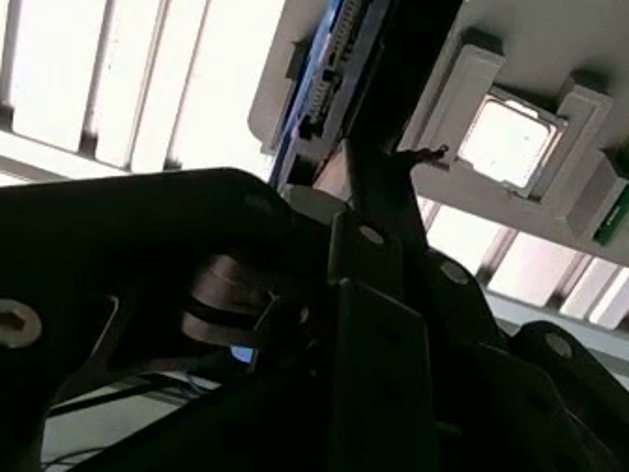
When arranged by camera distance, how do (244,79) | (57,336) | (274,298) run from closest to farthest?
(57,336) → (274,298) → (244,79)

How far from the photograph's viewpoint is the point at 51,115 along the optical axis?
33.7cm

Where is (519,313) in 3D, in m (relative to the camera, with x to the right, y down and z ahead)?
(0.103, 0.039, 0.375)

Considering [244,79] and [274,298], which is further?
[244,79]

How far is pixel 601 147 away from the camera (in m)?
0.316

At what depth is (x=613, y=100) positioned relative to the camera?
29.3 centimetres

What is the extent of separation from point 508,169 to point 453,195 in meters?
0.030

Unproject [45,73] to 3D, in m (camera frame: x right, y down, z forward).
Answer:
(-0.119, -0.072, 0.327)

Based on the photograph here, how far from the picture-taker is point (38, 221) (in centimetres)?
8.9

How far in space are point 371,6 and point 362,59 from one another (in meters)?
0.011

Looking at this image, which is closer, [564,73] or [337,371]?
[337,371]

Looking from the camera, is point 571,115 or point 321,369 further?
point 571,115

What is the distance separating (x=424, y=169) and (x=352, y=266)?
22.3 centimetres

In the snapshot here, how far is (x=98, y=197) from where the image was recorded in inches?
3.85

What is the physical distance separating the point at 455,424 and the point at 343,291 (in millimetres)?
23

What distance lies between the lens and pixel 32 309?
0.076 m

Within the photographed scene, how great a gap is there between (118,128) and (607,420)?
0.903ft

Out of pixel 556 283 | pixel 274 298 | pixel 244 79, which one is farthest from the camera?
pixel 556 283

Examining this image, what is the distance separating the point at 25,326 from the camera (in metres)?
0.074

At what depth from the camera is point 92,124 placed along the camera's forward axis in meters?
0.340

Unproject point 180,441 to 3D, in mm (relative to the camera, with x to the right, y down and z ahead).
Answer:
(-14, 21, 76)

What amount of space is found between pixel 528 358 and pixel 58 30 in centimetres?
26.7

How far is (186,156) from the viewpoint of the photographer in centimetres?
34.4
